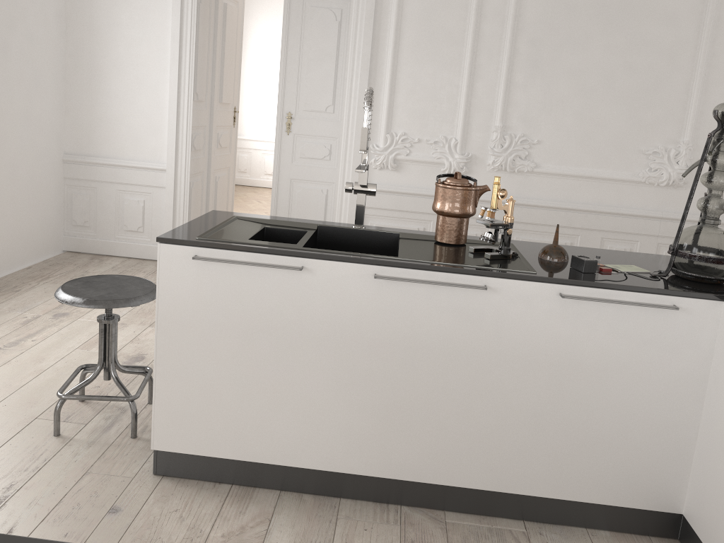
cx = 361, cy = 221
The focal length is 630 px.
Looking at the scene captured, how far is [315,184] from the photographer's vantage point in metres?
5.60

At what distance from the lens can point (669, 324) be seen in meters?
2.05

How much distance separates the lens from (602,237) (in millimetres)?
4921

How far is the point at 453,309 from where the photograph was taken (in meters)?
2.09

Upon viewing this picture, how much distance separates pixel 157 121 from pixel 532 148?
2.99m

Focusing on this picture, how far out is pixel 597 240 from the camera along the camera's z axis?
492 centimetres

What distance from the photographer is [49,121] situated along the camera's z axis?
4.85 meters

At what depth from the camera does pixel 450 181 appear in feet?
8.00

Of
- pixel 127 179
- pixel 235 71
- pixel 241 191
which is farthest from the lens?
pixel 241 191

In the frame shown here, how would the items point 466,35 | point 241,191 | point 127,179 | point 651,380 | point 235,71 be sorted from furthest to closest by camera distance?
point 241,191 → point 235,71 → point 127,179 → point 466,35 → point 651,380

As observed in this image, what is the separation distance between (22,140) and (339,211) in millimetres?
2393

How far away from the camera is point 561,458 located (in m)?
2.15

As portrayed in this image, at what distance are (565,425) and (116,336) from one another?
1791 mm

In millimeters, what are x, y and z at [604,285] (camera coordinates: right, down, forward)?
(791, 208, 2041)

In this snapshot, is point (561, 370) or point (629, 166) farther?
point (629, 166)

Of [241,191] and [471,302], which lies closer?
[471,302]

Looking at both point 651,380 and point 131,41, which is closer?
point 651,380

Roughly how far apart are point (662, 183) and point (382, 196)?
2.16m

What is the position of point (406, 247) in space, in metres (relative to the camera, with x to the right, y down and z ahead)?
(0.17, 0.10, 2.36)

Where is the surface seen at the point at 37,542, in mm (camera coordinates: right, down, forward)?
(-342, 339, 659)

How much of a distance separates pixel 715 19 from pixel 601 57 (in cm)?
85

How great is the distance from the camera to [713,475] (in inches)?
78.2

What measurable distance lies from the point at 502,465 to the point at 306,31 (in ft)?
13.7
